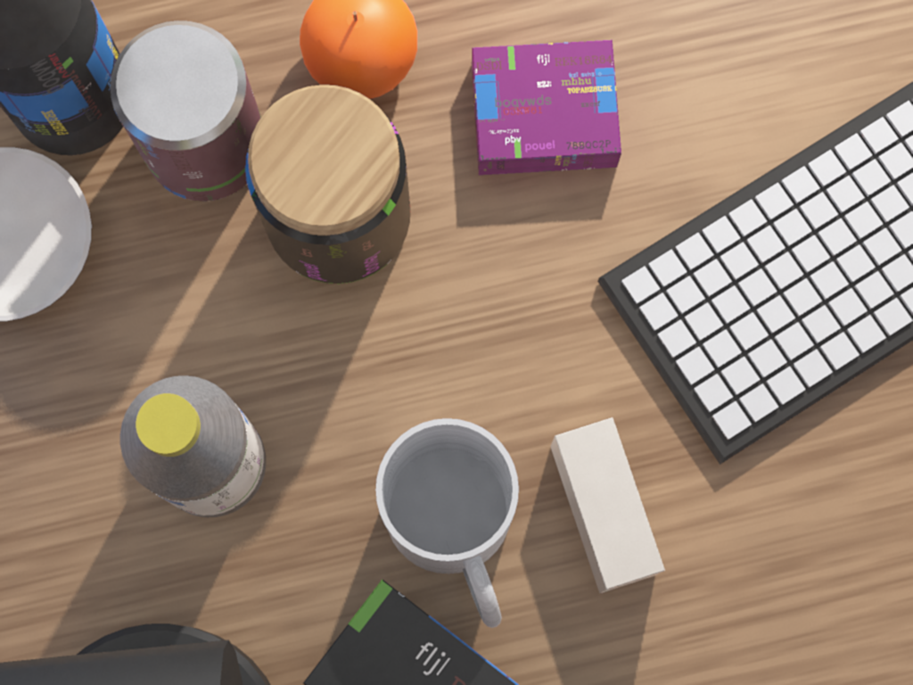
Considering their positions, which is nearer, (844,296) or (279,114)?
(279,114)

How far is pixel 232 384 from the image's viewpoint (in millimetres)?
1004

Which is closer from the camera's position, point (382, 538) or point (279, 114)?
point (279, 114)

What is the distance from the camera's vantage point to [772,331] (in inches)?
39.10

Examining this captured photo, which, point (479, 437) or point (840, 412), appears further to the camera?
point (840, 412)

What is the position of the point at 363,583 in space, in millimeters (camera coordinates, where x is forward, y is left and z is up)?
(982, 54, -139)

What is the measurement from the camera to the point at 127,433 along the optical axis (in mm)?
879

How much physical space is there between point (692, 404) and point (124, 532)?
0.338 metres

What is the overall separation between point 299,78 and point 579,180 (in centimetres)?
18.3

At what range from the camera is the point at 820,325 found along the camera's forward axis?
99.4cm

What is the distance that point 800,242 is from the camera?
39.63 inches

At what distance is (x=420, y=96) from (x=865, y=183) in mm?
272

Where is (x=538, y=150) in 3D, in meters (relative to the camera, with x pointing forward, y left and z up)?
(1.001, -0.048, 0.113)

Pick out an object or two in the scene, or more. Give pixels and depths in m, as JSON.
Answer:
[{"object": "can", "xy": [186, 108], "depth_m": 0.921}, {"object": "block", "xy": [606, 505], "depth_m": 0.945}]

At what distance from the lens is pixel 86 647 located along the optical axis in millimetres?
943

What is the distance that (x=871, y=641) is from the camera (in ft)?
3.202

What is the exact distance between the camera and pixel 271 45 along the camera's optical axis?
104.4cm

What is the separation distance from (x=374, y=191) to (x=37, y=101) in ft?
0.644
